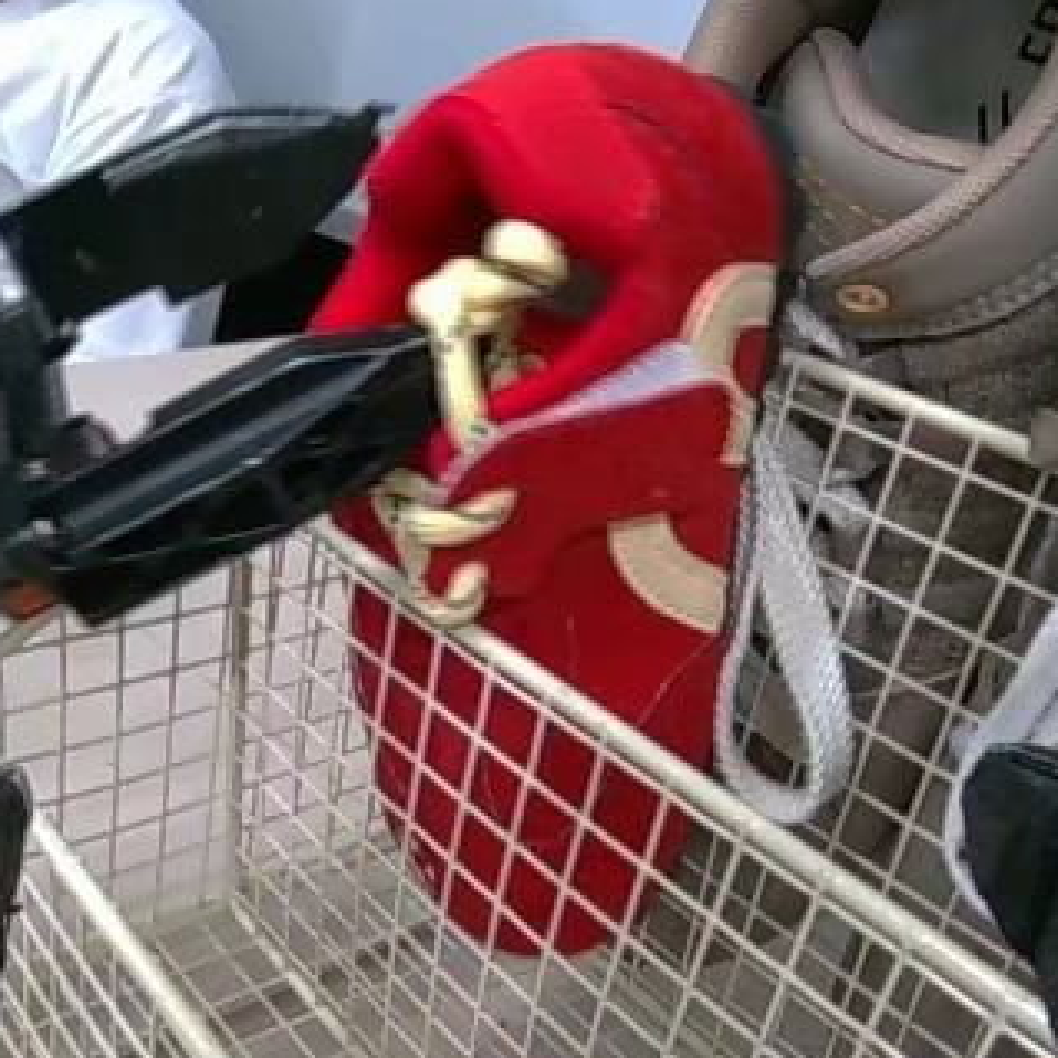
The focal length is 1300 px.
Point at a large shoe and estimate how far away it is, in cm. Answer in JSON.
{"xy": [575, 217], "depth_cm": 18.4}
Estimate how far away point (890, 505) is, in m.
0.220
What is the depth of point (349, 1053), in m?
0.310
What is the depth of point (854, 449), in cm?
22.2
